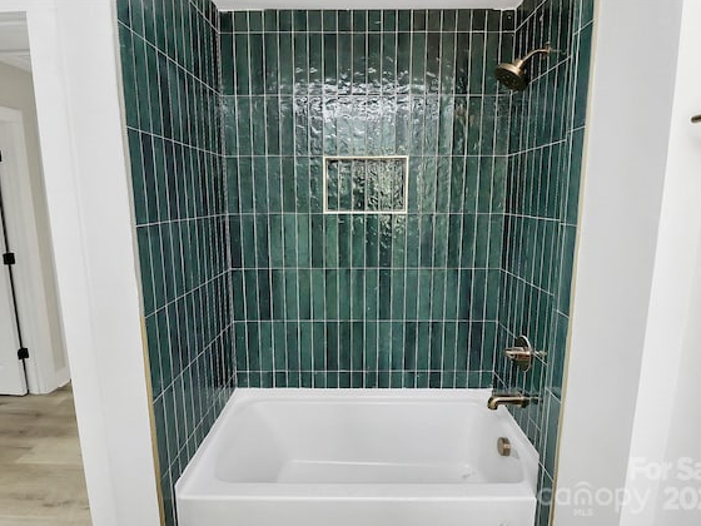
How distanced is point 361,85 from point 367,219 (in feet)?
1.93

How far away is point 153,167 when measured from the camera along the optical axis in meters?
1.22

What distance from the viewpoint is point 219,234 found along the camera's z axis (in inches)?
73.1

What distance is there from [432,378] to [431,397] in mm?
90

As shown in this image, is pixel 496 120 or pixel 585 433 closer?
pixel 585 433

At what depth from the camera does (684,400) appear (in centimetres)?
87

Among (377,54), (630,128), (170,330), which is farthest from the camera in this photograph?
(377,54)

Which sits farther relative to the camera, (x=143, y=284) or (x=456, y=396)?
(x=456, y=396)

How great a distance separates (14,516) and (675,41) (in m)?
2.87

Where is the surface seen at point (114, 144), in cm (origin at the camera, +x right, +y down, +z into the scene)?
(-59, -30, 106)

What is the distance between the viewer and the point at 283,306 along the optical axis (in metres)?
2.02

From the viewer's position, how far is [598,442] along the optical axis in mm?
1024

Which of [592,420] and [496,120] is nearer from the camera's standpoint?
[592,420]

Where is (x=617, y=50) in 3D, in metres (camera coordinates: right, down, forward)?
(0.61, -0.48, 0.94)

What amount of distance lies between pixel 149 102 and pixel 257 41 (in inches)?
32.5

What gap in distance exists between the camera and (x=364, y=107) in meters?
1.84

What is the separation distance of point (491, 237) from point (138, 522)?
5.63ft

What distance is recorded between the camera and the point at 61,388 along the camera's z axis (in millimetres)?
3181

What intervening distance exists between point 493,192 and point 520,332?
0.64 m

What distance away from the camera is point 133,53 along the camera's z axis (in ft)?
3.69

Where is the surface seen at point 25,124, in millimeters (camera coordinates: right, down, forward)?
(-2269, -968, 2952)

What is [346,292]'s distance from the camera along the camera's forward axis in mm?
1994

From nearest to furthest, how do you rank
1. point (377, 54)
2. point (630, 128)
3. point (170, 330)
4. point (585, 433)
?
point (630, 128) < point (585, 433) < point (170, 330) < point (377, 54)
